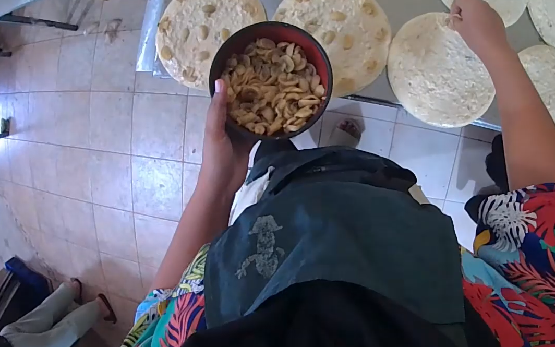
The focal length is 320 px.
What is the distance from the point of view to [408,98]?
1.586 feet

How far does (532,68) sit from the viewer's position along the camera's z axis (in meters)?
0.42

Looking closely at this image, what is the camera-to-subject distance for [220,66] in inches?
14.49

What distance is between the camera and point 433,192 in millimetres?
1264

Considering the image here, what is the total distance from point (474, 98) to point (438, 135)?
2.646 feet

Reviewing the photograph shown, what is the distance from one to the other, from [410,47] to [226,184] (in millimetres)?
359

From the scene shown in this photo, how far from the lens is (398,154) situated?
4.086ft

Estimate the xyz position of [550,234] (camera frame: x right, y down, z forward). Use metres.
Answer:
(0.235, 0.052, 0.200)

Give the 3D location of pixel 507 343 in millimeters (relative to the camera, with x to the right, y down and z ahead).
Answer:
(129, 100, 131)

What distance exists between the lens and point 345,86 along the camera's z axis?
1.635ft

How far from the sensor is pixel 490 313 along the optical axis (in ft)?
0.51

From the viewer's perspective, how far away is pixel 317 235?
0.751 feet

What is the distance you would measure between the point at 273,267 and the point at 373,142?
1127 mm

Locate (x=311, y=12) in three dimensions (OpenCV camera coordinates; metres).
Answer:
(0.044, -0.261, 0.472)

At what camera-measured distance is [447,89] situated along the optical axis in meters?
0.47
